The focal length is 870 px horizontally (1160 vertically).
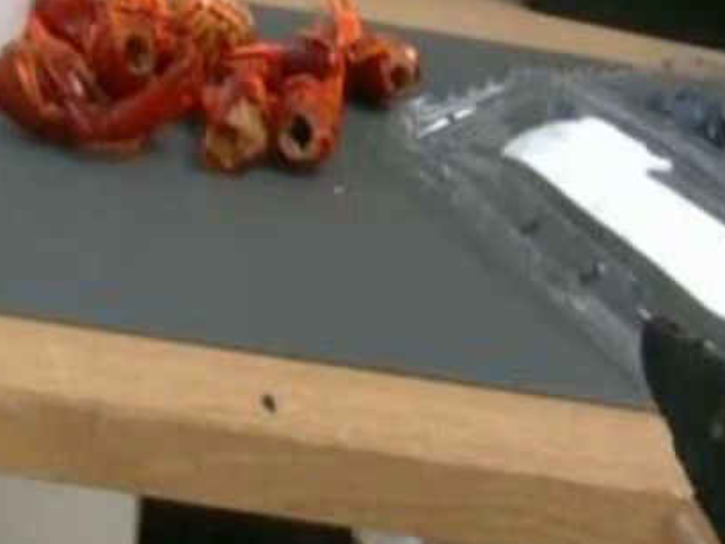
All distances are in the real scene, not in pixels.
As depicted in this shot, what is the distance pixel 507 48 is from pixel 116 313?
447 millimetres

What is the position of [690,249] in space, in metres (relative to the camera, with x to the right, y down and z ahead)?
(0.111, -0.005, 0.325)

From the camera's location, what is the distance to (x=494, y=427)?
260mm

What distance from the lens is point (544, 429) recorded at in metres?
0.26

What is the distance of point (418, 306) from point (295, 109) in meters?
0.10

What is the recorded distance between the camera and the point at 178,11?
0.47 metres

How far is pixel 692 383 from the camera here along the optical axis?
11.8cm

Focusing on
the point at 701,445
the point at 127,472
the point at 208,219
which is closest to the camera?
the point at 701,445

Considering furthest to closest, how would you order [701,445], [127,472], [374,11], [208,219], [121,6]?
[374,11] → [121,6] → [208,219] → [127,472] → [701,445]

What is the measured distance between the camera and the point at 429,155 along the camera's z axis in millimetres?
391

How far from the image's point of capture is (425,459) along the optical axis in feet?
0.79

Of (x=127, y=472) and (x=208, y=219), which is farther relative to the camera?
(x=208, y=219)

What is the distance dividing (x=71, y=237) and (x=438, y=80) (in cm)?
30.3

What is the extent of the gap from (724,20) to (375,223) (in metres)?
0.54

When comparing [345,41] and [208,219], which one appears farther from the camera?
[345,41]

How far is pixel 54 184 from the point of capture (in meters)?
0.32

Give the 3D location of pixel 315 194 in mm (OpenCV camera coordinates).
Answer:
(-21, -24, 363)

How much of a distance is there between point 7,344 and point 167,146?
147 millimetres

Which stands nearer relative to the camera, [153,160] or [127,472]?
[127,472]

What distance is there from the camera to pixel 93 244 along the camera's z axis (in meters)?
0.29

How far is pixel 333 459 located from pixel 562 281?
12.1cm

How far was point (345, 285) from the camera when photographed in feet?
1.00

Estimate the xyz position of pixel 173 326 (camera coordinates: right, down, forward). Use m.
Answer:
(-0.059, 0.013, 0.261)
